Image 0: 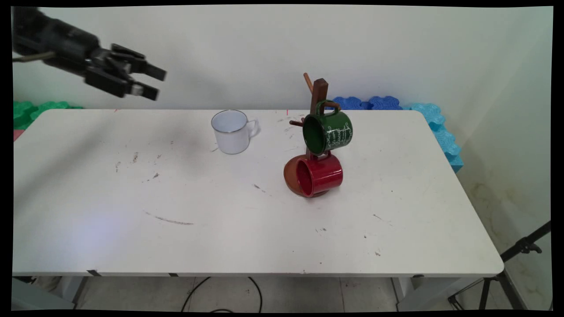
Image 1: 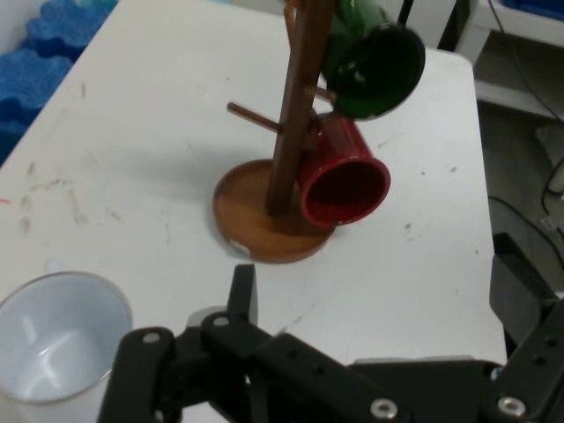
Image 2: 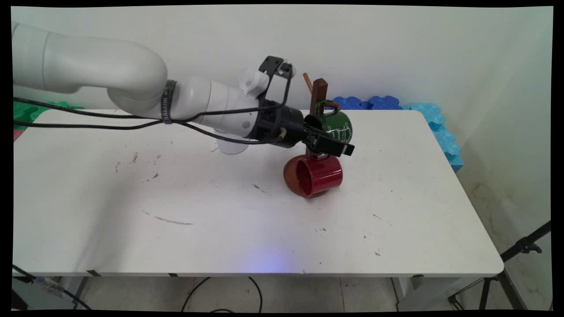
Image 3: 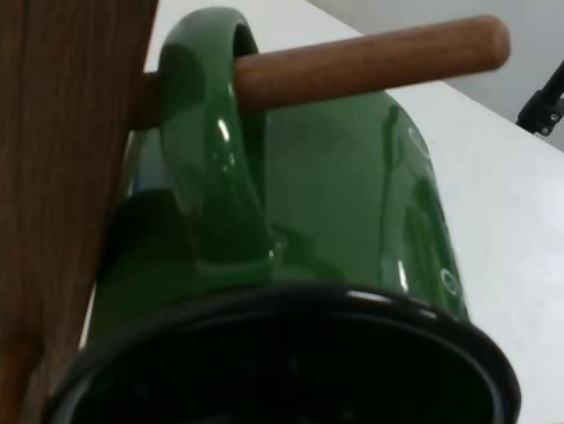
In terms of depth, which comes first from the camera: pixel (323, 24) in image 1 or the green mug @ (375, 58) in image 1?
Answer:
pixel (323, 24) in image 1
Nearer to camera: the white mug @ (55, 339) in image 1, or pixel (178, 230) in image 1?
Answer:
white mug @ (55, 339) in image 1
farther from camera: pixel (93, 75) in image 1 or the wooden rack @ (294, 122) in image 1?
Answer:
pixel (93, 75) in image 1
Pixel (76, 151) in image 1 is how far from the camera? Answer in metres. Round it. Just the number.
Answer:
0.65
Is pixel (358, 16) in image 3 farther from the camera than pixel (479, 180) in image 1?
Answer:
yes
